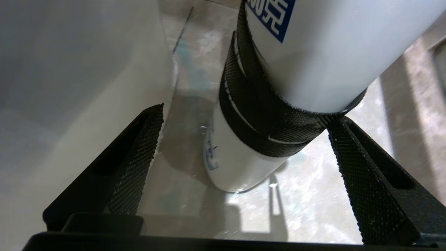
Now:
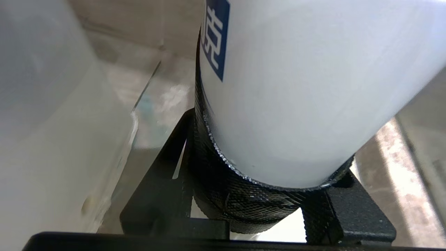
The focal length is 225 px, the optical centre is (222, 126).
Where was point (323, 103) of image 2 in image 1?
out of view
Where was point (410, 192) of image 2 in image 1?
[438, 133]
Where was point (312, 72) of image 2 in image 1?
out of view
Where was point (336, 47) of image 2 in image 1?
out of view
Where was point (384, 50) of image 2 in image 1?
out of view
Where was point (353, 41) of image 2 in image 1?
out of view
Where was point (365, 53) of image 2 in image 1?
out of view
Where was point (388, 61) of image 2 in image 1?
out of view
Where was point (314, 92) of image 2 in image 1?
out of view
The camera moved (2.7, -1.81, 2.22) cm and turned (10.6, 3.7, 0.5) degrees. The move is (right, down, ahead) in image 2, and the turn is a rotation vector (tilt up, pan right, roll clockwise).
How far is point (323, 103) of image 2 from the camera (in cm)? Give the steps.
Match in image 1: out of view, so can't triangulate
Depth by eye ≈ 5.1 cm
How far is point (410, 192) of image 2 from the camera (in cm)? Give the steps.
Match in image 1: (438, 133)
Lens distortion: too large to triangulate
Depth by eye ≈ 24.4 cm
